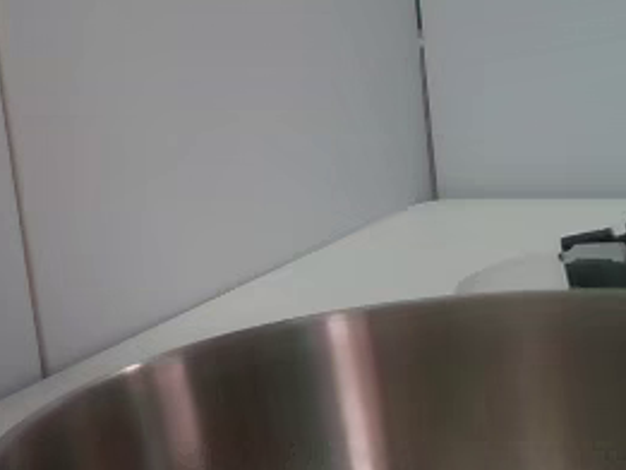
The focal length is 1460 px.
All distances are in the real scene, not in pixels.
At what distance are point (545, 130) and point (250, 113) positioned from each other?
8.59 inches

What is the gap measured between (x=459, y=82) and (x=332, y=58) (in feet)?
0.39

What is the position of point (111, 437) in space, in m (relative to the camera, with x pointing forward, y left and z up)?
(0.371, 0.051, -0.052)

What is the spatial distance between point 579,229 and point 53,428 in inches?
21.55

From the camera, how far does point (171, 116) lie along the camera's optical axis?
2.523ft

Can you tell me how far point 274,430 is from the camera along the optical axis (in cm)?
40.1

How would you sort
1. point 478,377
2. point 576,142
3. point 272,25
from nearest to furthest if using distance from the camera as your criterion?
point 478,377 → point 272,25 → point 576,142

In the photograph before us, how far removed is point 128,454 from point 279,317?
37.6cm

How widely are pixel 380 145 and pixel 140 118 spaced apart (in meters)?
0.23

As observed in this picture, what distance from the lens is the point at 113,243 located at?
2.408 feet

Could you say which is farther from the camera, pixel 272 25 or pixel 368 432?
pixel 272 25

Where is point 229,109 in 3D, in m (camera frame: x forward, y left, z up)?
(0.811, 0.046, 0.070)

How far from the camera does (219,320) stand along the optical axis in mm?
759

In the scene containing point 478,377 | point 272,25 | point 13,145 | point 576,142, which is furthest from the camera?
point 576,142

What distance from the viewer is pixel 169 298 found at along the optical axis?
0.77 meters

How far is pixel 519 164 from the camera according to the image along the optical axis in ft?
3.17

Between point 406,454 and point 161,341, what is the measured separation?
340 millimetres

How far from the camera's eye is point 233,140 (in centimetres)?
81.6

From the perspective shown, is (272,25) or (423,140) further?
(423,140)

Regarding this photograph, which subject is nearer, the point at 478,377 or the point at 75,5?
the point at 478,377

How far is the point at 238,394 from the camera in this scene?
15.67 inches

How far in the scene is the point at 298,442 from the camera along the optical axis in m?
0.40

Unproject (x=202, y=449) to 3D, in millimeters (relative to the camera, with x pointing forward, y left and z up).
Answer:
(390, 29, -58)
